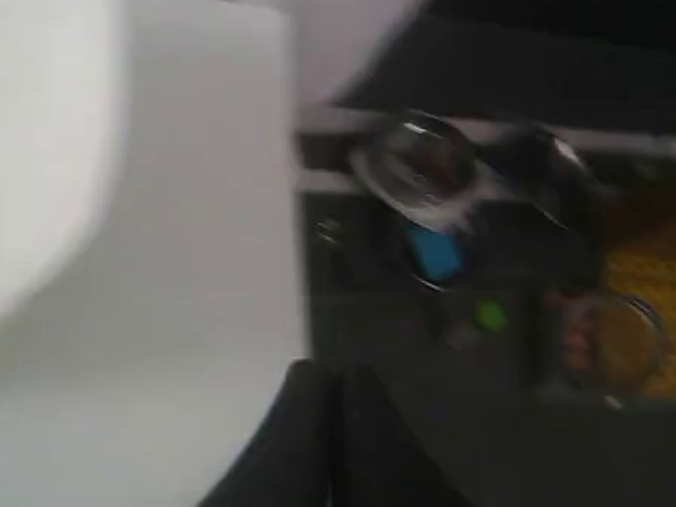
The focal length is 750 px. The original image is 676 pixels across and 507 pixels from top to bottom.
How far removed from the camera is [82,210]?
0.27 metres

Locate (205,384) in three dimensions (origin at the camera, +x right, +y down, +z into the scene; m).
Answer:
(-0.081, 0.080, 0.461)

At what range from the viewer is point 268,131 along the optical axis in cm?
56.2

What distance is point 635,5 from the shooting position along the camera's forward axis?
1496mm

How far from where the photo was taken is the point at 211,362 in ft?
1.54

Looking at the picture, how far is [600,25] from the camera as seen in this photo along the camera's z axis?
1.52m

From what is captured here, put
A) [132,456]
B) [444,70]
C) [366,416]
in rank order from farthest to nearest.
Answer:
[444,70], [132,456], [366,416]

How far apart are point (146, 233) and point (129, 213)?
0.68 inches

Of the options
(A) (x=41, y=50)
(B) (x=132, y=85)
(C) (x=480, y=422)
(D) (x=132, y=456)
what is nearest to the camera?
(A) (x=41, y=50)

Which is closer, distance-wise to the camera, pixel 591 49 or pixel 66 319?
pixel 66 319

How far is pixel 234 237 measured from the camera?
1.681ft

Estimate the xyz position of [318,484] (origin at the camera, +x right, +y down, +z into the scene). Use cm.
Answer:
(-0.2, 2.7, 8.8)

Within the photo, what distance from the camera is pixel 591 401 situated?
820mm

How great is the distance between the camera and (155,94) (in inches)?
21.21

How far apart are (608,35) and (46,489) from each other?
1.47 metres

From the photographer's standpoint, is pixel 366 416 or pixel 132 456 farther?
pixel 132 456

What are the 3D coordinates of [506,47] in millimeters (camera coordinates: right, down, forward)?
(311, -380, 1376)

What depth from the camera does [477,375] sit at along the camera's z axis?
77.7cm

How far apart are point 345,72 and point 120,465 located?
44.0cm

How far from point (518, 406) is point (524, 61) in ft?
2.63

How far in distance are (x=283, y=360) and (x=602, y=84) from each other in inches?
45.41

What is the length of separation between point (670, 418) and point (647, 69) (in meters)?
0.89

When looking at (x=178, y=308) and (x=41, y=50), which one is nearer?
(x=41, y=50)
